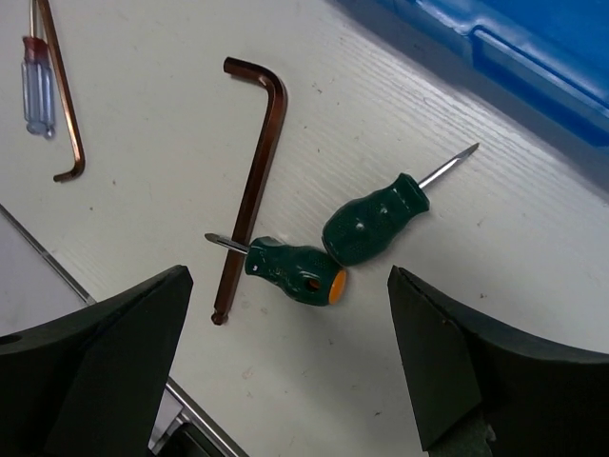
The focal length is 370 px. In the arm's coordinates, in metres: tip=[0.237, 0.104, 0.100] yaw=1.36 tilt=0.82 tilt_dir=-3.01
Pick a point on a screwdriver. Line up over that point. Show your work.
Screwdriver: at (360, 230)
Spot straight below the gripper: (331, 251)
Gap right in the picture: about 0.016 m
Gap up in the picture: about 0.013 m
Picture right, in the arm's axes = (cos(yaw), sin(yaw)) = (cos(1.36), sin(1.36)) = (0.209, 0.978)
Picture up, in the arm's axes = (-sin(yaw), cos(yaw)) = (-0.978, 0.209)
Move = gap right * picture right + gap up * picture up = 0.016 * (0.209, 0.978) + 0.013 * (-0.978, 0.209) = (-0.009, 0.018) m
Goal = tip + move = (0.237, 0.104) + (-0.009, 0.018) = (0.228, 0.122) m
Distance to move = sqrt((-0.009)^2 + 0.018^2) = 0.02012 m
Lined up to begin with (within 0.02 m)? 0.02012 >= 0.02, so no
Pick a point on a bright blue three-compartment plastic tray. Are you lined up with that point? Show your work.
Bright blue three-compartment plastic tray: at (542, 48)
Spot straight below the gripper: (331, 251)
Gap right in the picture: about 0.089 m
Gap up in the picture: about 0.089 m
Picture right, in the arm's axes = (cos(yaw), sin(yaw)) = (cos(1.36), sin(1.36)) = (0.209, 0.978)
Picture up, in the arm's axes = (-sin(yaw), cos(yaw)) = (-0.978, 0.209)
Move = gap right * picture right + gap up * picture up = 0.089 * (0.209, 0.978) + 0.089 * (-0.978, 0.209) = (-0.068, 0.106) m
Goal = tip + move = (0.237, 0.104) + (-0.068, 0.106) = (0.169, 0.210) m
Distance to move = sqrt((-0.068)^2 + 0.106^2) = 0.126 m
Lined up (within 0.02 m)? 0.126 >= 0.02, so no
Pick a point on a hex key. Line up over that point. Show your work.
Hex key: at (245, 70)
Spot straight below the gripper: (331, 251)
Gap right in the picture: about -0.063 m
Gap up in the picture: about 0.107 m
Picture right, in the arm's axes = (cos(yaw), sin(yaw)) = (cos(1.36), sin(1.36)) = (0.209, 0.978)
Picture up, in the arm's axes = (-sin(yaw), cos(yaw)) = (-0.978, 0.209)
Move = gap right * picture right + gap up * picture up = -0.063 * (0.209, 0.978) + 0.107 * (-0.978, 0.209) = (-0.118, -0.039) m
Goal = tip + move = (0.237, 0.104) + (-0.118, -0.039) = (0.119, 0.065) m
Distance to move = sqrt((-0.118)^2 + (-0.039)^2) = 0.124 m
Lined up to begin with (within 0.02 m)? 0.124 >= 0.02, so no
